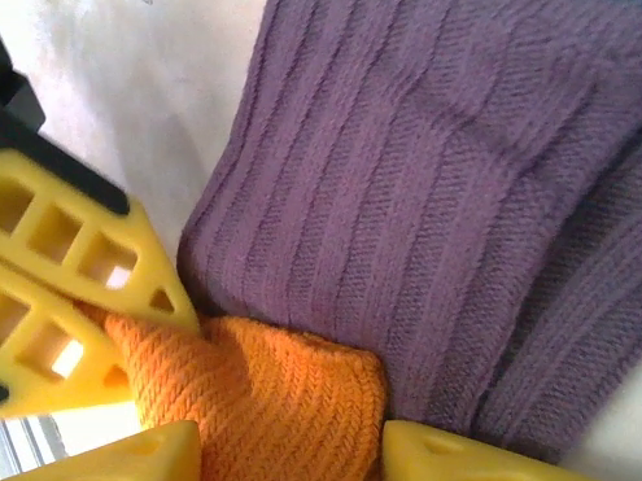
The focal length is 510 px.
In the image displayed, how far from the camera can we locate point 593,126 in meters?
0.078

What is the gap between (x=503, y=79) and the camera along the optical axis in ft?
0.287

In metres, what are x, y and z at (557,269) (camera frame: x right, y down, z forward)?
(0.038, 0.005, 0.083)

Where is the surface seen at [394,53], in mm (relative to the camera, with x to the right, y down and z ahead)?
(14, -36, 101)

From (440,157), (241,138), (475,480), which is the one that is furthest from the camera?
(241,138)

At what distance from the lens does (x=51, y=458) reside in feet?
0.706

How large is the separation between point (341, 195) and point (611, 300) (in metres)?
0.051

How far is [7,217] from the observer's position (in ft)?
0.339

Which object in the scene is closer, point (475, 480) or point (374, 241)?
point (475, 480)

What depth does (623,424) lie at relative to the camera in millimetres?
78

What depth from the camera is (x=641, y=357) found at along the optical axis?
0.076 meters

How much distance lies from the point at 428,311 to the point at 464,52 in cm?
4.6

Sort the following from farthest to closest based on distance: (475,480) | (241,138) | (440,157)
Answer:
(241,138), (440,157), (475,480)

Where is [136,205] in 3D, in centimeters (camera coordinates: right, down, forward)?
(-4.1, -0.8, 11.3)

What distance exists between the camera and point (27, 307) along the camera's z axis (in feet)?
0.335

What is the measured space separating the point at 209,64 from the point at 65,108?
90 mm

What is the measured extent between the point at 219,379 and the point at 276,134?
2.22 inches

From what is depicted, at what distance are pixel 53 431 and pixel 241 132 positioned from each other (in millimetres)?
171

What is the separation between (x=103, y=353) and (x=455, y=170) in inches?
3.12

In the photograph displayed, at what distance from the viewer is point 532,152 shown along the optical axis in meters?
0.083

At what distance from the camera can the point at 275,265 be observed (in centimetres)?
11.4

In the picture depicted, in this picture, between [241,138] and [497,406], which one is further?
[241,138]

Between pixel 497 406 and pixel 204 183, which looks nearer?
pixel 497 406
